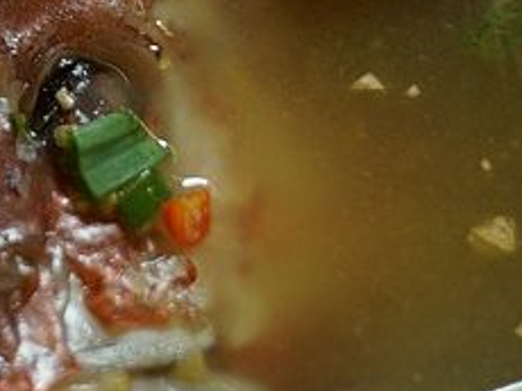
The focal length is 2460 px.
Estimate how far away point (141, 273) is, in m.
0.35
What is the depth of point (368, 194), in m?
0.36
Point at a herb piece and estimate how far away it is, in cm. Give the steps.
Position in the image: (112, 153)
Edge pixels: (73, 160), (162, 142)
Apparent span = sqrt((162 - 73)^2 + (160 - 142)^2) = 91 px
Actual span: about 1.3 cm
Distance = focal length * actual span / apparent span = 2460 * 1.3 / 91 = 35.1 cm
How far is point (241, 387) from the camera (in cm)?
34.7
